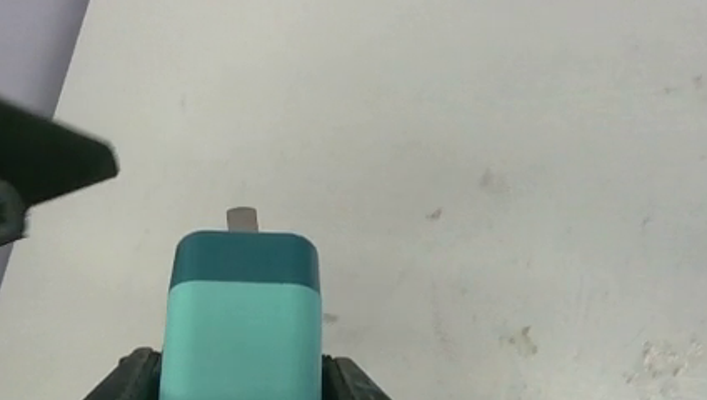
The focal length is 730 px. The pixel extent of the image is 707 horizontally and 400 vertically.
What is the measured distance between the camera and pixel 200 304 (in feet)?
0.391

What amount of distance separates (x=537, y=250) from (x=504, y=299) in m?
0.032

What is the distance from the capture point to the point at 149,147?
0.623m

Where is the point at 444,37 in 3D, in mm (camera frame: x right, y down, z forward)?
(58, -106, 501)

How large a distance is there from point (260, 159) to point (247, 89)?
0.229ft

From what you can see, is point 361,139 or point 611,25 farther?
point 361,139

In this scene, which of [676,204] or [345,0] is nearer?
[676,204]

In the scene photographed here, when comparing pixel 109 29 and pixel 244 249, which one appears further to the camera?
pixel 109 29

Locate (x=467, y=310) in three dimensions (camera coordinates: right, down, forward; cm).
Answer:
(6.4, 6.4, 41.9)

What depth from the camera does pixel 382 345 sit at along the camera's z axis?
0.437 m

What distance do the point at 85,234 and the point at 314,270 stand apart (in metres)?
0.553

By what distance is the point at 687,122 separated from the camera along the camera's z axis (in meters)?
0.399

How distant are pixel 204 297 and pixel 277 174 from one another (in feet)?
1.368

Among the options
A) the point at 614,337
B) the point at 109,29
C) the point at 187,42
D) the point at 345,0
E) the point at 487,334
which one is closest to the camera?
the point at 614,337

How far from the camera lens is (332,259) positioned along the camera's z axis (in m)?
0.480

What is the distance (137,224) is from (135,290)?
0.198 feet

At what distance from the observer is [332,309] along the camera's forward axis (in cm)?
46.5

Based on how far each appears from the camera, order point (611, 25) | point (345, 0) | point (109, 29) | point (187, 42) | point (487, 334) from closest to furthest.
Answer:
point (487, 334), point (611, 25), point (345, 0), point (187, 42), point (109, 29)

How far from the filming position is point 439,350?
418 mm

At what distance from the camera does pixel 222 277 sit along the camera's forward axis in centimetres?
12.3

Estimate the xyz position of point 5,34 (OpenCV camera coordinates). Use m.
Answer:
(-0.347, -0.167, 0.700)

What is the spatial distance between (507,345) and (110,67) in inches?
19.23

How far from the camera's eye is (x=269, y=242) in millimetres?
128
